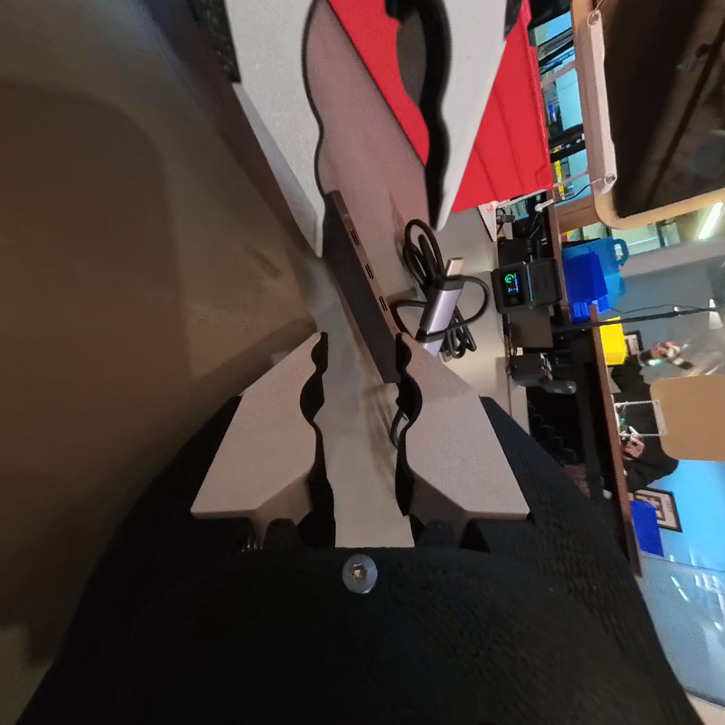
Prompt: Q: distance between pixel (672, 280) and pixel (16, 294), in meters?
Response: 4.51

Prompt: How far away does pixel (641, 369) sit from the point where this was shot, in meters?
Response: 2.10

Prompt: How far is pixel (724, 530) from where the picture was taken, in meters?
Response: 2.54

Prompt: What depth does the camera see pixel (16, 294) at, in meters?
Response: 0.07

Prompt: I need to know: is pixel (51, 322) nearer the camera than pixel (672, 280) is?
Response: yes

Prompt: I'd like to know which is nearer the camera: pixel (654, 552) or pixel (576, 219).
Response: pixel (654, 552)

Prompt: Judging from the image, how far is pixel (654, 552) from pixel (724, 530), in meters?
Response: 2.11

